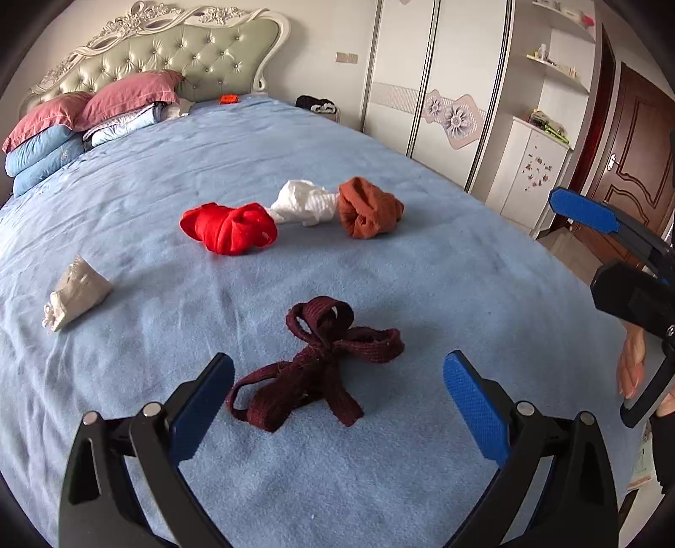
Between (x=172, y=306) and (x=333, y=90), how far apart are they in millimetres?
2189

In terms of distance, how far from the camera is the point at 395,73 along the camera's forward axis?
144.4 centimetres

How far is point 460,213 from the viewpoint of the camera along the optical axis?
0.331m

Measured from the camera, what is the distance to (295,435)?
0.118 m

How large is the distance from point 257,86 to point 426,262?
1832 millimetres

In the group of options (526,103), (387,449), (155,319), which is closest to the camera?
(387,449)

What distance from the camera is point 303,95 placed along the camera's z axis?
1.613 meters

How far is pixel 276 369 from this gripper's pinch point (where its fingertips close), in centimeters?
3.6

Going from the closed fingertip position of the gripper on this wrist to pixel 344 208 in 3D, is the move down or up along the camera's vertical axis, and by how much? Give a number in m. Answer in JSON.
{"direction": "up", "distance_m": 0.103}

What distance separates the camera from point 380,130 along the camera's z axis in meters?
1.839

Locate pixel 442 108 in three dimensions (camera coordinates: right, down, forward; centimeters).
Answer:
(65.9, -110.9, 128.8)

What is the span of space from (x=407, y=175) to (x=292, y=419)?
0.420 m

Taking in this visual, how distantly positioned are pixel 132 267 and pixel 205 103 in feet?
5.095

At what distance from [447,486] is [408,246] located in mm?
207

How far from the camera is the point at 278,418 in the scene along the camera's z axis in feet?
0.353

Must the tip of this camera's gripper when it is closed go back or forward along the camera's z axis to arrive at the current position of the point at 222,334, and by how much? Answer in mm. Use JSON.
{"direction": "forward", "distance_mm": 27}

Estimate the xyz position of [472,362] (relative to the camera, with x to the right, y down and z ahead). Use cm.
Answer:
(9.2, 5.5, 15.6)

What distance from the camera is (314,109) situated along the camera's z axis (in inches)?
56.81

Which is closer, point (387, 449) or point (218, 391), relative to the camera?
point (218, 391)

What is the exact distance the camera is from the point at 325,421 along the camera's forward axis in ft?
0.411

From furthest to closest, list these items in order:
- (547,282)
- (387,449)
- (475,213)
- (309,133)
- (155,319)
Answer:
(309,133) > (475,213) > (547,282) > (155,319) > (387,449)

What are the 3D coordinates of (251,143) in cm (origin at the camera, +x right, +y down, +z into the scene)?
(-18.8, -30.0, 47.7)

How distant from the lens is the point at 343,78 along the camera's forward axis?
1633 mm

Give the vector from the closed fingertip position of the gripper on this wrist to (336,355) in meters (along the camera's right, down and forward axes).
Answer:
(-0.002, 0.006, 0.010)

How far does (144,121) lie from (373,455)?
4.866ft

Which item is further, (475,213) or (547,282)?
(475,213)

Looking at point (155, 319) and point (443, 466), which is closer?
point (443, 466)
